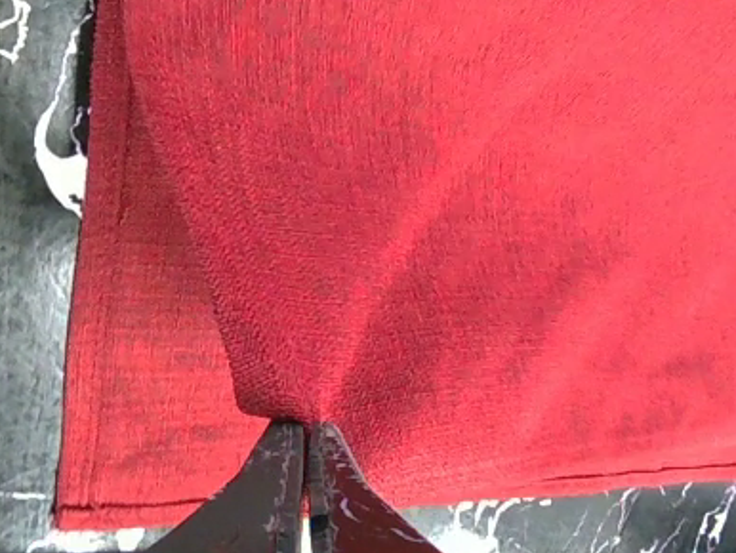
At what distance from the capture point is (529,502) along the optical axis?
0.320 metres

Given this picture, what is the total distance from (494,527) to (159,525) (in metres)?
0.150

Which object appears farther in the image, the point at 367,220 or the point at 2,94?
the point at 367,220

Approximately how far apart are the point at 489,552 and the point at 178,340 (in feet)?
0.598

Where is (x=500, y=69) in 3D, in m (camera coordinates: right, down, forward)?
(0.037, -0.058, 0.216)

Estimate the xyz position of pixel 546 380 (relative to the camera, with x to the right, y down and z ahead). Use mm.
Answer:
(60, 36, 254)

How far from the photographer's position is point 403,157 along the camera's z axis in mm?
207

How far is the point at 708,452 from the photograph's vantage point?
346mm

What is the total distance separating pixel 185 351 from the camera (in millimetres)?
219

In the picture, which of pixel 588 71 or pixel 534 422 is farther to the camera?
pixel 534 422

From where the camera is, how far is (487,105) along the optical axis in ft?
0.716

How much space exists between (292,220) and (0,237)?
75mm

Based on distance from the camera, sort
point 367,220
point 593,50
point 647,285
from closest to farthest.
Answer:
point 367,220 < point 593,50 < point 647,285

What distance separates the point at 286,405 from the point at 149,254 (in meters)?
0.080

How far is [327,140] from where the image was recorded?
196mm

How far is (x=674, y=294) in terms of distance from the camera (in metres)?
0.286

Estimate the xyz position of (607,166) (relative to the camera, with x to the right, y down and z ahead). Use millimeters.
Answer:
(77, -35, 248)

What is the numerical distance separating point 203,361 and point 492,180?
0.103 meters

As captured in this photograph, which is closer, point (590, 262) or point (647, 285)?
point (590, 262)

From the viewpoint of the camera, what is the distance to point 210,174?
0.177m

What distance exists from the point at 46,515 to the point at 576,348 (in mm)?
183

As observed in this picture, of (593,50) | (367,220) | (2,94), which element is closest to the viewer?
(2,94)

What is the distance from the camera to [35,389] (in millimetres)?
202
